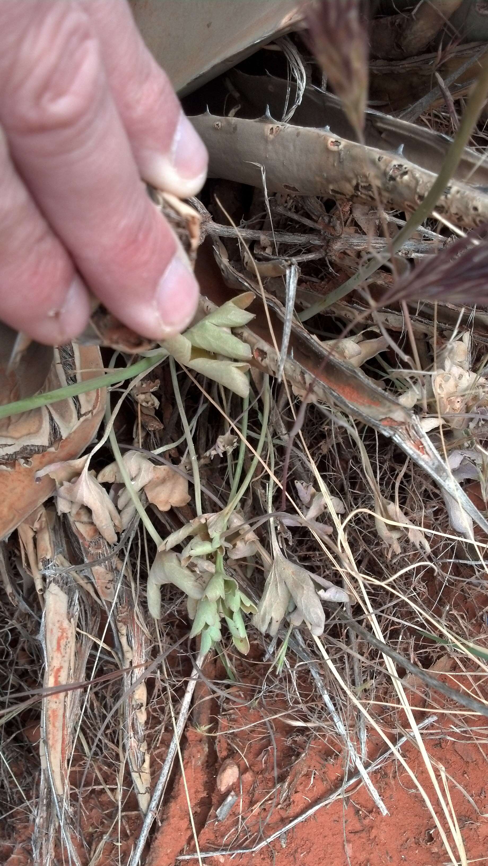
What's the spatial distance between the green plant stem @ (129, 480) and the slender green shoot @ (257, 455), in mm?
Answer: They're about 39 mm apart.
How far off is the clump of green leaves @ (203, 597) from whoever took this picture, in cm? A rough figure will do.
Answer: 21 cm.
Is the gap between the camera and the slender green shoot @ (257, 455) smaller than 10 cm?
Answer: No
